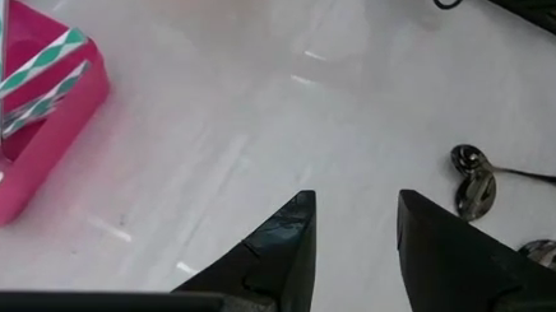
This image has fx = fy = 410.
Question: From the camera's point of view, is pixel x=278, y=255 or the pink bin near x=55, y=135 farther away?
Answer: pink bin near x=55, y=135

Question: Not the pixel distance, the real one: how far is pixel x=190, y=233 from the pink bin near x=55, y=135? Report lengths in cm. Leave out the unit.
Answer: 14.6

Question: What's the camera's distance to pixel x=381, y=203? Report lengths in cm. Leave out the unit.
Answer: 41.9

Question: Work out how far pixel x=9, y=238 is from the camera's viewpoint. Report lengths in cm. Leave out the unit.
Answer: 39.2

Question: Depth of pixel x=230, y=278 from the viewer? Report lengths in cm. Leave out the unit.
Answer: 6.4

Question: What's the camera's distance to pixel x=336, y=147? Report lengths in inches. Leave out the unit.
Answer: 17.0

